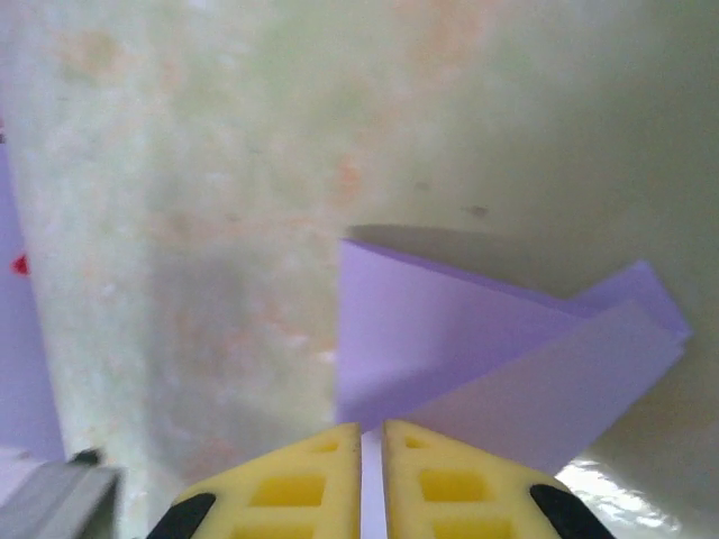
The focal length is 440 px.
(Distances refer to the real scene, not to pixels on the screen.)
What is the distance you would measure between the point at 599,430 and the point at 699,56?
0.224 feet

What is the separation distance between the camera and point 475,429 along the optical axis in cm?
10.4

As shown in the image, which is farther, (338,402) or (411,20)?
(338,402)

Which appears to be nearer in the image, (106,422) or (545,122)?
(545,122)

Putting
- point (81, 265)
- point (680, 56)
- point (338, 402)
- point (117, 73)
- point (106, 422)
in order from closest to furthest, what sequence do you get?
point (680, 56), point (338, 402), point (117, 73), point (81, 265), point (106, 422)

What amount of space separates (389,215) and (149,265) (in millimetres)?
178

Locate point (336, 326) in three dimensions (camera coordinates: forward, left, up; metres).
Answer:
(0.140, 0.008, -0.018)

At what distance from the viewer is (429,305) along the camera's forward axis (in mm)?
110

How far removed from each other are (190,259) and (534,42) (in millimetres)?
172

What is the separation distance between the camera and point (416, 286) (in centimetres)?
11.2

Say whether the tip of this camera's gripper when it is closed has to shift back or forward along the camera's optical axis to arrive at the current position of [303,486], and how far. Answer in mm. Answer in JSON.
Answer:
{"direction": "back", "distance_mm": 21}

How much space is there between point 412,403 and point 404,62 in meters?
0.089

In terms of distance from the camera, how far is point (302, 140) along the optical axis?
0.138 m

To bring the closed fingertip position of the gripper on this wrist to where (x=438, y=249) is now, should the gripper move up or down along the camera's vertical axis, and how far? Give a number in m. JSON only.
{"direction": "up", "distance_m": 0.042}

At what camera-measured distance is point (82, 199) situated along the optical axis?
316mm

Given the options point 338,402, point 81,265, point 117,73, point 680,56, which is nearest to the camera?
point 680,56

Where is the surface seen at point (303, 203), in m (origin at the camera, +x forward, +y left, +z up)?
(0.142, 0.019, 0.022)

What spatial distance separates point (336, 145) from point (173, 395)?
192 millimetres

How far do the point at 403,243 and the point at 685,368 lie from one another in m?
0.066

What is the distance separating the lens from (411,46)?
10.5 centimetres

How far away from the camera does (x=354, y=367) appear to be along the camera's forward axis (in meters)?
0.135

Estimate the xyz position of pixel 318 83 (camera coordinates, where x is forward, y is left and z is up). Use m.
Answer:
(0.129, 0.013, 0.055)

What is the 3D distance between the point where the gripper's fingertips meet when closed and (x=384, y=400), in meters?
0.035

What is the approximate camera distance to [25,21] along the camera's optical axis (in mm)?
346

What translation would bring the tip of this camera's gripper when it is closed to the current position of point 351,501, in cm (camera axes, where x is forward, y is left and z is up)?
(-3.0, 0.3, 0.3)

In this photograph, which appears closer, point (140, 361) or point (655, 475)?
point (655, 475)

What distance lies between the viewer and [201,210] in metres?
0.191
